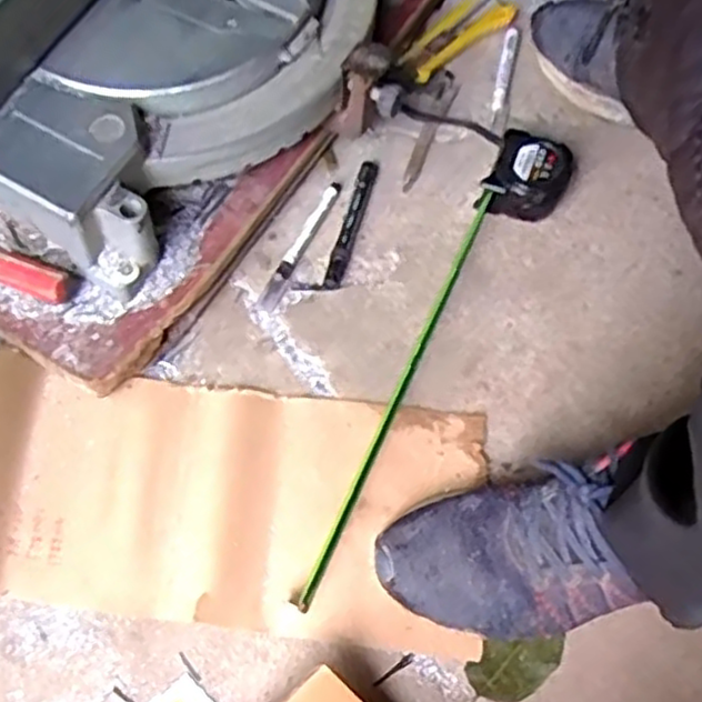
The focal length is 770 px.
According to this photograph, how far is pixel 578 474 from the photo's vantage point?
0.52 metres

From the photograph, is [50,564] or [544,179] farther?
[544,179]

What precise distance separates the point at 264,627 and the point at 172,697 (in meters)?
0.08

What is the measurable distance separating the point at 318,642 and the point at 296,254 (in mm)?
321

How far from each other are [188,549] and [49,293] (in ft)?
0.74

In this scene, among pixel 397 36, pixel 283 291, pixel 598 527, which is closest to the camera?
pixel 598 527

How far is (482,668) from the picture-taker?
53.7 centimetres

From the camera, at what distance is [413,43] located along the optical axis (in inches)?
31.33

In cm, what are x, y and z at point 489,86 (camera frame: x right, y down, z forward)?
(12.1, -23.8, 80.2)

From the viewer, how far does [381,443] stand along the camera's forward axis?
60.3 cm

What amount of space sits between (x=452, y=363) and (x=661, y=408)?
16.7cm

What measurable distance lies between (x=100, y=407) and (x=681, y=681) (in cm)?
47.4

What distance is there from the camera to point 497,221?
2.369 ft

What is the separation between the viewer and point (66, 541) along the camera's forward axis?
540mm

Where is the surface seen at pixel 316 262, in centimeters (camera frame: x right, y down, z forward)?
(-3.3, -7.2, 68.6)

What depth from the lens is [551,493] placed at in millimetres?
531

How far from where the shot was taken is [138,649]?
1.680 feet

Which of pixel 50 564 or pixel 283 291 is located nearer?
pixel 50 564

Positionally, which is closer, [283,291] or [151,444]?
[151,444]

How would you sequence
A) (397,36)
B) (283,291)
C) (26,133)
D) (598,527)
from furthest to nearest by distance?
(397,36), (283,291), (26,133), (598,527)

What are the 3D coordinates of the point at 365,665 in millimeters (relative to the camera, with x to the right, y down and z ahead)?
(12, 225, 533)

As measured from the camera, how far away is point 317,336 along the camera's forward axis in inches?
25.57

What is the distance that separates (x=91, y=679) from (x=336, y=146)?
0.50 meters
